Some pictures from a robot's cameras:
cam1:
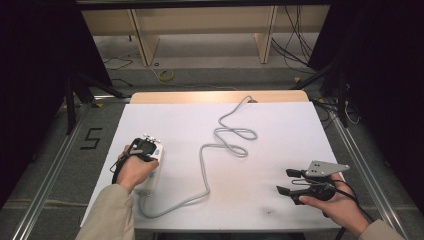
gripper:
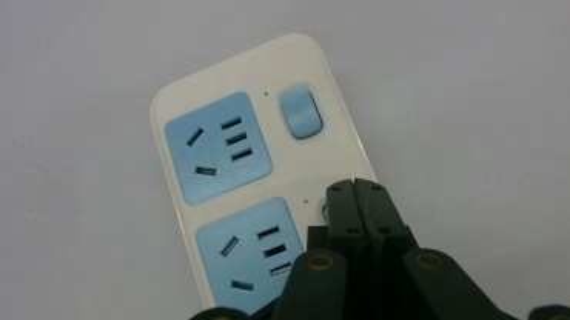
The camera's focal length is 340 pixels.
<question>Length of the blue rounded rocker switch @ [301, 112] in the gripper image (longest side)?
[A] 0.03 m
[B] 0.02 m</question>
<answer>B</answer>
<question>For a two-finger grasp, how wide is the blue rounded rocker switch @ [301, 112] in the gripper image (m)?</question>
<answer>0.01 m</answer>
